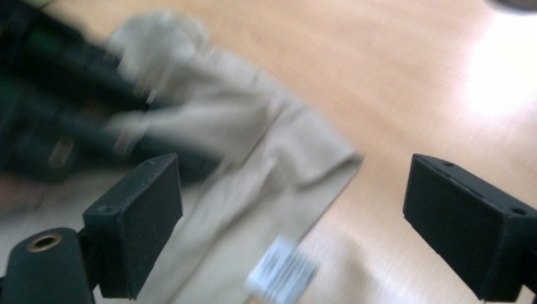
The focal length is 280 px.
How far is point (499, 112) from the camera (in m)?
0.178
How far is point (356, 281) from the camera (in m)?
0.128
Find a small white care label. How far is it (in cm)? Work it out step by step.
Pixel: (280, 276)
Edge pixels: (262, 259), (303, 289)
Size in the image = sqrt((303 - 262)**2 + (289 - 259)**2) = 51 px
Physical size ~ 2.3 cm
Distance from the camera = focal length * physical size / size in the image = 280 * 2.3 / 51 = 12.6 cm
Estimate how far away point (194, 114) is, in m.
0.149
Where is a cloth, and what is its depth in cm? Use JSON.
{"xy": [289, 166], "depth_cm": 16.2}
